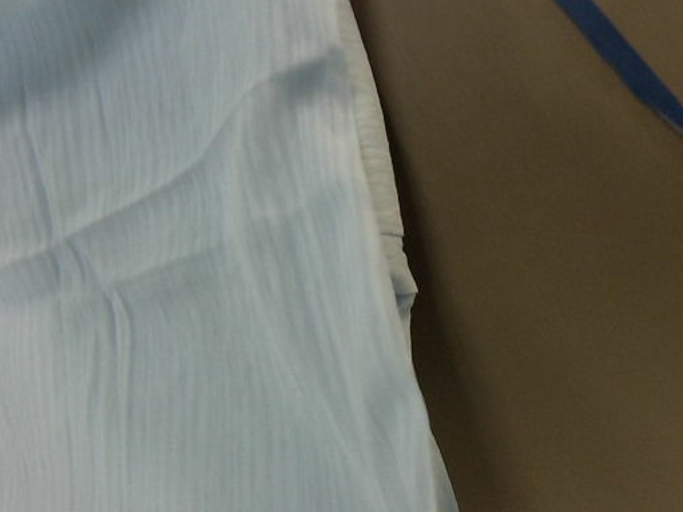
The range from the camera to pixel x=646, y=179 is 21.0 cm.
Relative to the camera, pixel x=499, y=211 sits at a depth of 22.3 cm.
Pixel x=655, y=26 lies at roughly 20.6 cm from the camera.
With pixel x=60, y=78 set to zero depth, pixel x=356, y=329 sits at -4.6 cm.
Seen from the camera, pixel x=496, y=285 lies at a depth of 22.5 cm.
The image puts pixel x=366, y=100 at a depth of 23.1 cm.
